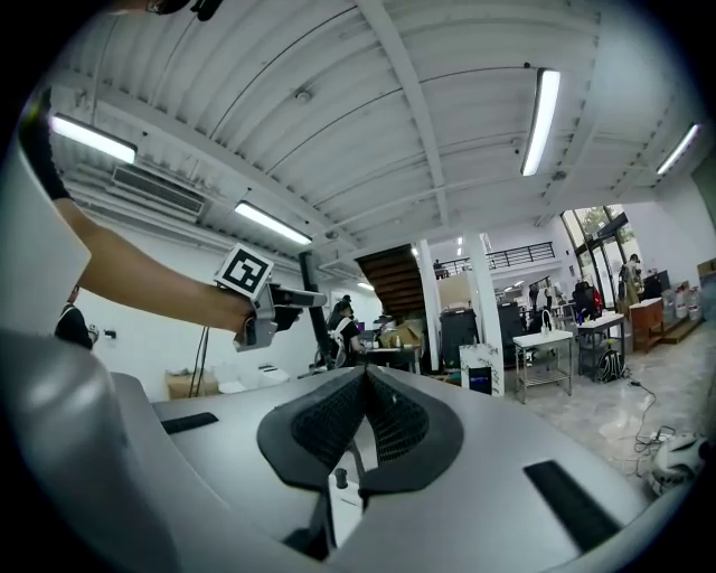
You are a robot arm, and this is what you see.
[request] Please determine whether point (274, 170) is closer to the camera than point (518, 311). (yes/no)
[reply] yes
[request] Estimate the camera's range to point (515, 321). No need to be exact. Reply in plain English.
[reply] Looks like 2.1 metres.
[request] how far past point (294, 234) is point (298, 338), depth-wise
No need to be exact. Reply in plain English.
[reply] That's about 1.4 metres.
